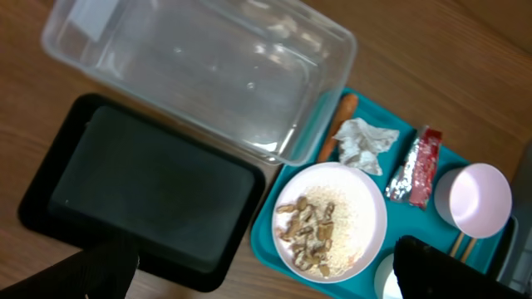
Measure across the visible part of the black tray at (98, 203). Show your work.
Actual span ~ 28.6 cm
Edges: (47, 154), (240, 242)
Span in pixels = sqrt((240 - 47)**2 + (242 - 154)**2) = 212 px
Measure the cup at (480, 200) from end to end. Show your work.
Actual span ~ 12.1 cm
Edges: (438, 212), (511, 192)
Span in pixels = sqrt((511 - 438)**2 + (212 - 192)**2) = 76 px
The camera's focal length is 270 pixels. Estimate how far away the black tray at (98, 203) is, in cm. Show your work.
Distance = focal length * actual span / span in pixels = 270 * 28.6 / 212 = 36.4 cm
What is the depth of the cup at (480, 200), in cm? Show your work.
Distance = focal length * actual span / span in pixels = 270 * 12.1 / 76 = 43.0 cm
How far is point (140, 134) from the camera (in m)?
0.382
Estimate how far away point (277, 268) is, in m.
0.406
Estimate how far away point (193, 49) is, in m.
0.397
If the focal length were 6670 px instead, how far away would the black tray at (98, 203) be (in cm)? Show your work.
Distance = focal length * actual span / span in pixels = 6670 * 28.6 / 212 = 899.8 cm
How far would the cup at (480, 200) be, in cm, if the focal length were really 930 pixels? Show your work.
Distance = focal length * actual span / span in pixels = 930 * 12.1 / 76 = 148.1 cm
